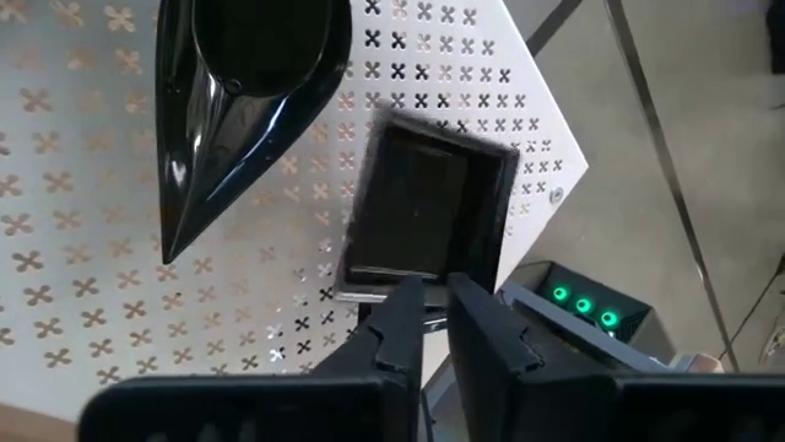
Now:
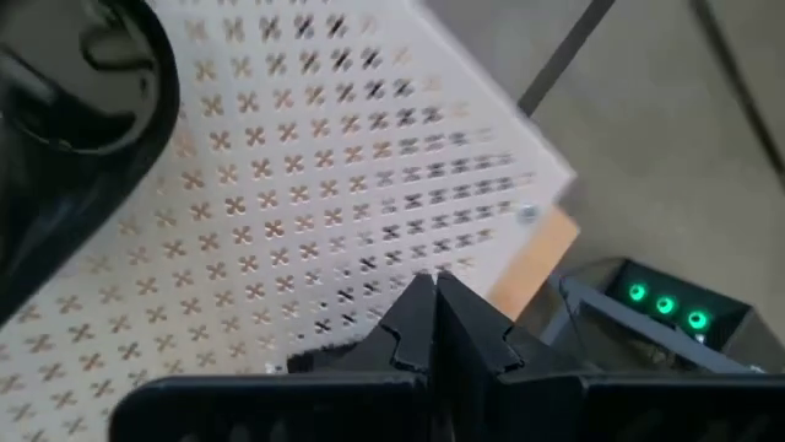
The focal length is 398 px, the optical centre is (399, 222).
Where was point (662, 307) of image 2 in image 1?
[581, 307]
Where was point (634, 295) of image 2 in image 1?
[558, 295]
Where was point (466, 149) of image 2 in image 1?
[522, 134]
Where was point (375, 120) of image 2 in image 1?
[464, 100]
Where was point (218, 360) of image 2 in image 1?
[309, 303]
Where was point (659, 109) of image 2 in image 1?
[588, 130]
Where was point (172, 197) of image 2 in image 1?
[302, 146]
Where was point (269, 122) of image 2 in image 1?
[387, 90]
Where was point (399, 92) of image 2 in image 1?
[484, 79]
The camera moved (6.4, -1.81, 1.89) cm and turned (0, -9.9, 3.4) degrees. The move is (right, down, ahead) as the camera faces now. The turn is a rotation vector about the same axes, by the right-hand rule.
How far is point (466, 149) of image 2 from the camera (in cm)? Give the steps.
In image 1: (522, 134)
Lens distortion: small
With the camera's turn undone = (522, 134) rotated by (0, 9.9, -3.4) degrees = (596, 118)
Parallax in x = 596 - 466 = 130 px
Pixels from centre = 596 - 399 = 197 px
Depth = (focal length * move right - pixels from centre * move ahead) / parallax = (398 * 6.4 - 197 * 1.89) / 130 = (2547.2 - 372.33) / 130 = 2174.87 / 130 = 16.7 cm
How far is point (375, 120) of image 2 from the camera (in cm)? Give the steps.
In image 1: (464, 100)
Lens distortion: small
With the camera's turn undone = (464, 100) rotated by (0, 9.9, -3.4) degrees = (530, 89)
Parallax in x = 530 - 375 = 155 px
Pixels from centre = 530 - 399 = 131 px
Depth = (focal length * move right - pixels from centre * move ahead) / parallax = (398 * 6.4 - 131 * 1.89) / 155 = (2547.2 - 247.59) / 155 = 2299.61 / 155 = 14.8 cm
